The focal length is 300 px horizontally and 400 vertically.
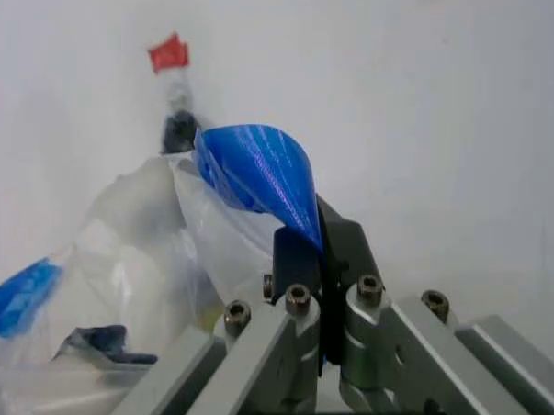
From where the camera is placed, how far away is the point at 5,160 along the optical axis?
53.4 centimetres

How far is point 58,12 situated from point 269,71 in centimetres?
33.4

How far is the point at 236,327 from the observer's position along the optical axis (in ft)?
0.272

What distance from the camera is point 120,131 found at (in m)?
0.450

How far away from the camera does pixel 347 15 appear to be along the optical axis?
0.328 m

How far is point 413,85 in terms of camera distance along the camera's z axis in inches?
12.65

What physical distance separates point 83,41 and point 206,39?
0.203 m

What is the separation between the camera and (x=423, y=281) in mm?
357

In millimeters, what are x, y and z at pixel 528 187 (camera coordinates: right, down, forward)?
(265, -16, 307)

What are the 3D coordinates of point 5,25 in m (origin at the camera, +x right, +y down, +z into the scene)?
(-0.428, -0.215, 0.471)

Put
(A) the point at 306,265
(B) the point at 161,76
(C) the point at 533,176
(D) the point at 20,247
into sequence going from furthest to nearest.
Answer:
(D) the point at 20,247 → (B) the point at 161,76 → (C) the point at 533,176 → (A) the point at 306,265

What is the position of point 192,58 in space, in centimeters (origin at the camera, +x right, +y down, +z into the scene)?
(-11.1, -14.7, 39.3)

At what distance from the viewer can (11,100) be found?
501 mm

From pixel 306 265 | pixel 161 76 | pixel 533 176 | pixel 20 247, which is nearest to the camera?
pixel 306 265

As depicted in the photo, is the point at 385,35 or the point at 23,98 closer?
the point at 385,35

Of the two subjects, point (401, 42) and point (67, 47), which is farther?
point (67, 47)

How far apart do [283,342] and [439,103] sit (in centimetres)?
31.7

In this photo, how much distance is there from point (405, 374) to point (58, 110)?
1.886 feet

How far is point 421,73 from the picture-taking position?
31.7cm

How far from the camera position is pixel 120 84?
1.422ft

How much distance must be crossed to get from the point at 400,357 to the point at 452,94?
0.305 metres

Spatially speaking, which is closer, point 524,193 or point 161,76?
point 524,193

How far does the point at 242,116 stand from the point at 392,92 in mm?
184
